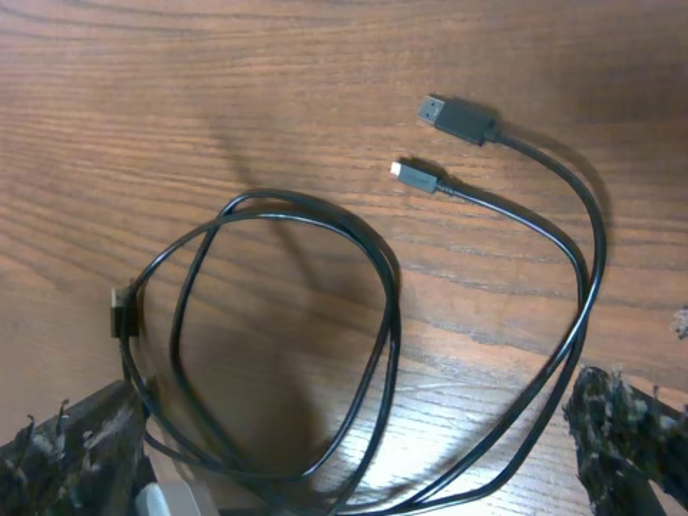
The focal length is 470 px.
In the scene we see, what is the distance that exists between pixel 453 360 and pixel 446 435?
0.04 metres

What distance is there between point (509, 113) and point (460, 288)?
9.1 cm

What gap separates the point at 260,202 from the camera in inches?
11.21

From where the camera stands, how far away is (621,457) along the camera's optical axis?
0.07 m

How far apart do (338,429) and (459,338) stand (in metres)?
0.08

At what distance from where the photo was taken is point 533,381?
0.22 meters

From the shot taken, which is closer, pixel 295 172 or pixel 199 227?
pixel 295 172

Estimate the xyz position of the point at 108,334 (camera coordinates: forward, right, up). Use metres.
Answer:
(0.325, -0.165, -0.054)

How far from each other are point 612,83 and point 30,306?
41.1 cm

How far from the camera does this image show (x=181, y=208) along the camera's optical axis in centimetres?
30.6

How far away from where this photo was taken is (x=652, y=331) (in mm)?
206

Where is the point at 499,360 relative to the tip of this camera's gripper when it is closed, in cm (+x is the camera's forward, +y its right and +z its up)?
(13.4, 7.7, -1.6)

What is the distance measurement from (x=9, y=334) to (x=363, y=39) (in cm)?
34.7

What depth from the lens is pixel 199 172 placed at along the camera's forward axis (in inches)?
11.89

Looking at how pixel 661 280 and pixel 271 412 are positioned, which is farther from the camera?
pixel 271 412

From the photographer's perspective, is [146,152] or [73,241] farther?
[73,241]

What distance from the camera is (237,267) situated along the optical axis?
28.8 centimetres

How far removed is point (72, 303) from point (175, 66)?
0.610 feet

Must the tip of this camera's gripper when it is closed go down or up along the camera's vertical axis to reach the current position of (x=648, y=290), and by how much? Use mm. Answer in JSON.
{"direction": "up", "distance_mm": 20}

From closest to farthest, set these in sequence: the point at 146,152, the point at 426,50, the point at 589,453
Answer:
the point at 589,453, the point at 426,50, the point at 146,152

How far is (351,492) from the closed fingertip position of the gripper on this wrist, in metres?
0.18

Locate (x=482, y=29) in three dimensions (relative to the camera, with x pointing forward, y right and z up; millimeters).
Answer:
(240, 72, 119)

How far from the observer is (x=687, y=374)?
200 millimetres

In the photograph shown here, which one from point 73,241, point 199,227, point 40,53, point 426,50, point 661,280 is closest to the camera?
point 661,280

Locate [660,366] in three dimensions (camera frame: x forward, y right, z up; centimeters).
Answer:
(20.4, 13.9, -4.8)

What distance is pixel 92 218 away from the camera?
1.101ft

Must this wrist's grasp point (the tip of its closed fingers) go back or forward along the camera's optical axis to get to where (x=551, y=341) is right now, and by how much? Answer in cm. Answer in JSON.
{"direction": "forward", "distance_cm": 12.6}
